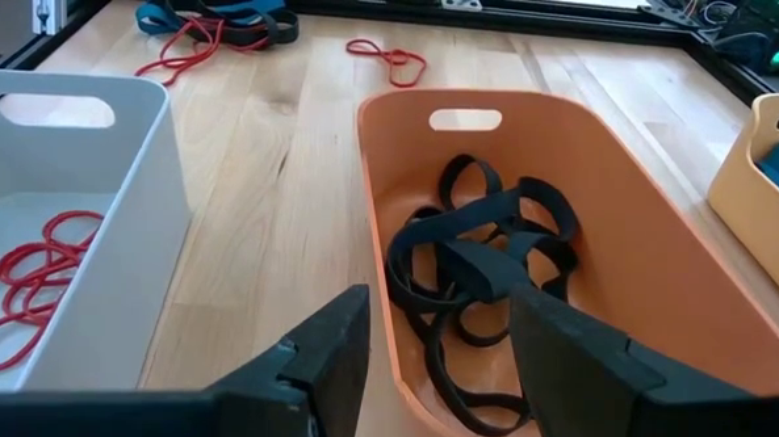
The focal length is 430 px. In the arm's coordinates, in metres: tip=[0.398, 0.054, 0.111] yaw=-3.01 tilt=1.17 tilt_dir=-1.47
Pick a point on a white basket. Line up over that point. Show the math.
White basket: at (50, 169)
Where the gripper would land: (412, 387)
Gap right in the picture ≈ -0.214 m
Gap up in the picture ≈ 0.145 m
Picture right, in the arm's axes = (cos(yaw), sin(yaw)) = (cos(-3.01), sin(-3.01)) = (-0.991, -0.131)
Picture up, in the arm's axes = (-sin(yaw), cos(yaw)) = (0.131, -0.991)
Move = gap right × picture right + gap up × picture up = -0.214 × (-0.991, -0.131) + 0.145 × (0.131, -0.991) = (0.231, -0.116) m
New position = tip + move = (0.398, 0.054) + (0.231, -0.116) = (0.629, -0.062) m
Distance to move = √(0.231² + (-0.116)²) = 0.258 m
Lined up to begin with (within 0.02 m)? 0.258 ≥ 0.02, so no
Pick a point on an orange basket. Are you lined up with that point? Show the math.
Orange basket: at (652, 282)
Where the gripper would land: (412, 387)
Gap right in the picture ≈ 0.123 m
Gap up in the picture ≈ 0.069 m
Picture right, in the arm's axes = (cos(yaw), sin(yaw)) = (cos(-3.01), sin(-3.01)) = (-0.991, -0.131)
Picture up, in the arm's axes = (-sin(yaw), cos(yaw)) = (0.131, -0.991)
Move = gap right × picture right + gap up × picture up = 0.123 × (-0.991, -0.131) + 0.069 × (0.131, -0.991) = (-0.113, -0.084) m
New position = tip + move = (0.398, 0.054) + (-0.113, -0.084) = (0.285, -0.030) m
Distance to move = √((-0.113)² + (-0.084)²) = 0.141 m
Lined up (within 0.02 m)? 0.141 ≥ 0.02, so no
